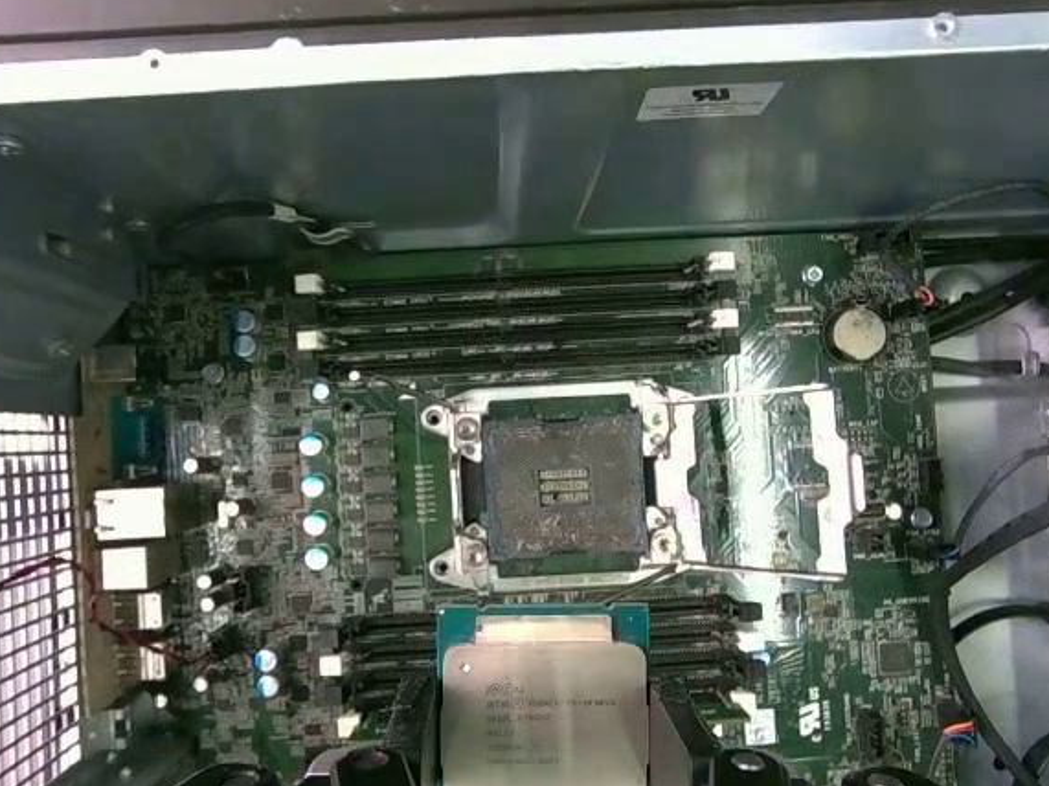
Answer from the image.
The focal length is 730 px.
the socket camera depth:
270 mm
the cpu distance from viewpoint:
151 mm
estimated depth of the motherboard:
273 mm
